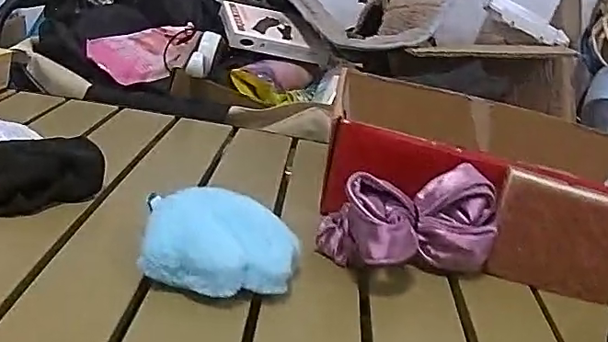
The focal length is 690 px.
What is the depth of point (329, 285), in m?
0.40
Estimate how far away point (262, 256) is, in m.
0.36
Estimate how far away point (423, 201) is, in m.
0.44
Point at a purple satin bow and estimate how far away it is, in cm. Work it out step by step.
Location: (440, 228)
Edge pixels: (324, 217), (494, 217)
Size in pixels = 494 - 324 = 170 px
Real size ≈ 11.2 cm
Distance from the camera = focal length × real size / size in pixels = 690 × 11.2 / 170 = 45.5 cm
